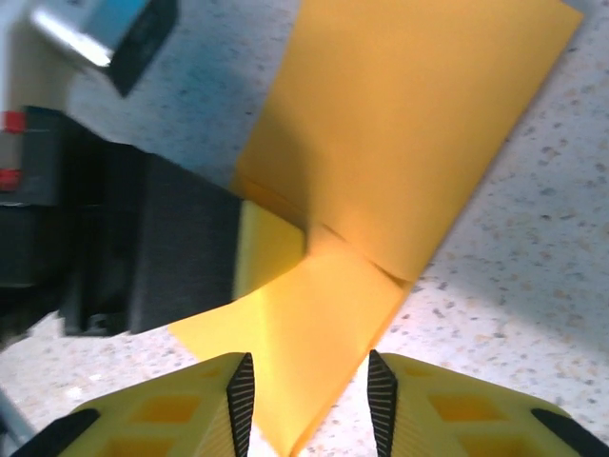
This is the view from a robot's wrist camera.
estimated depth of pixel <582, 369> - 117 mm
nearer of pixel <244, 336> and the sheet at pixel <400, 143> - The sheet at pixel <400, 143>
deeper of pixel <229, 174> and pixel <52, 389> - Pixel <52, 389>
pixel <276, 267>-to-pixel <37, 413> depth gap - 135 mm
